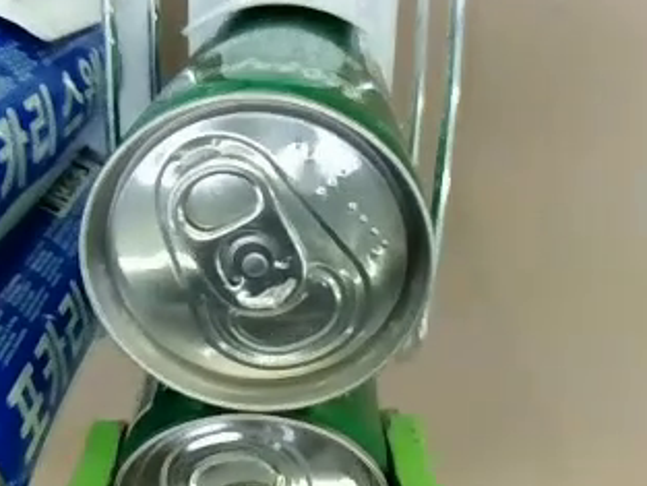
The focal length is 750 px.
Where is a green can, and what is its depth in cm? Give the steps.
Position in the image: (259, 224)
Opposite edges: (84, 275), (406, 161)
Apparent span = √((406 - 84)² + (275 - 161)²) = 342 px
Actual span ≈ 5.0 cm
Distance from the camera = focal length · actual span / apparent span = 750 · 5.0 / 342 = 11.0 cm
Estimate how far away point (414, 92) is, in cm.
23.8
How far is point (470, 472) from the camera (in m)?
0.305
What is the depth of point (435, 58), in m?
0.233
